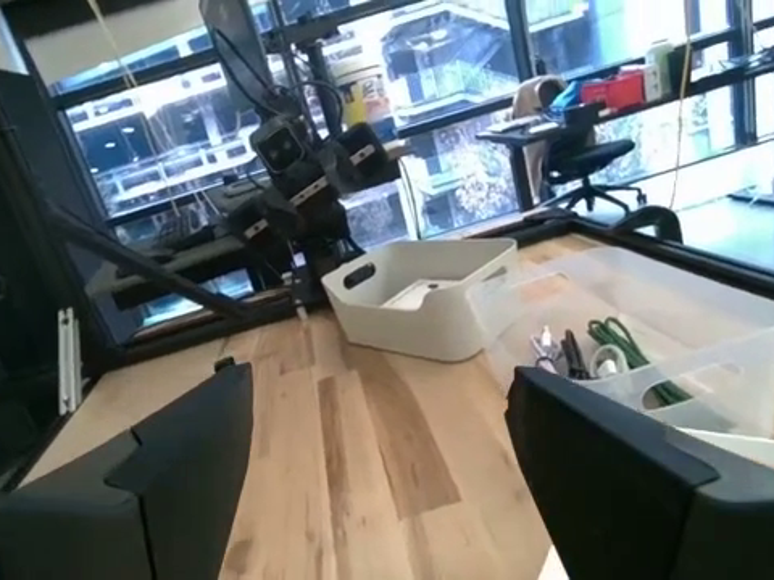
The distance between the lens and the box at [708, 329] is 422 millimetres.
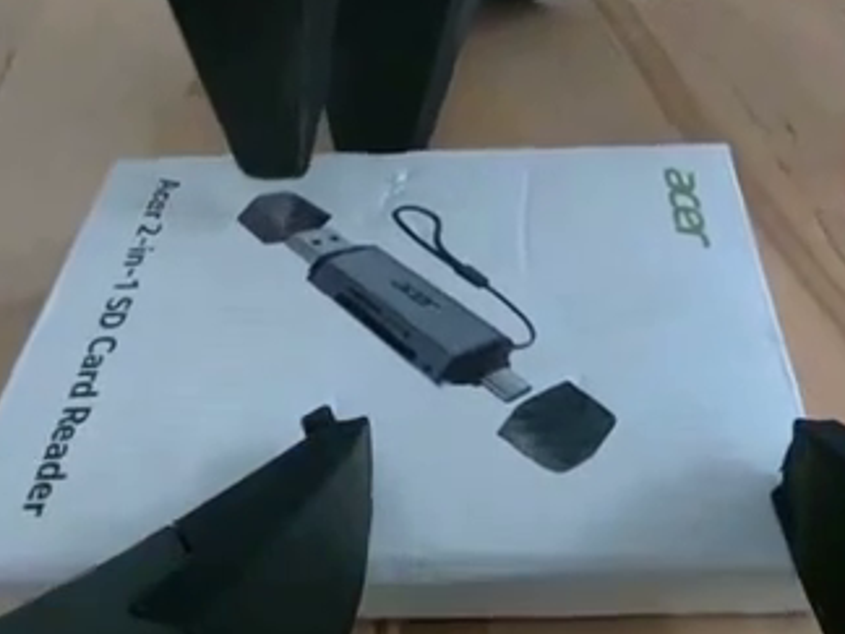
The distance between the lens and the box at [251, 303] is 130 millimetres.
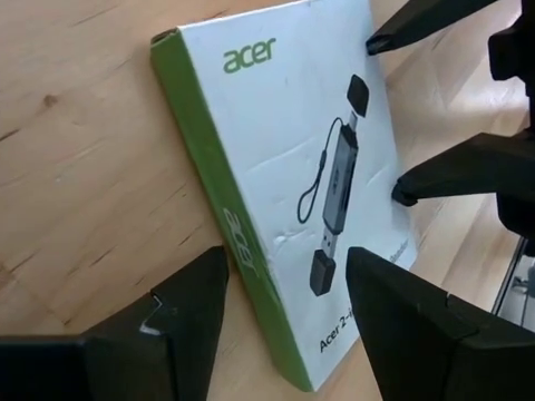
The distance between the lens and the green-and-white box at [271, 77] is 98 millimetres.
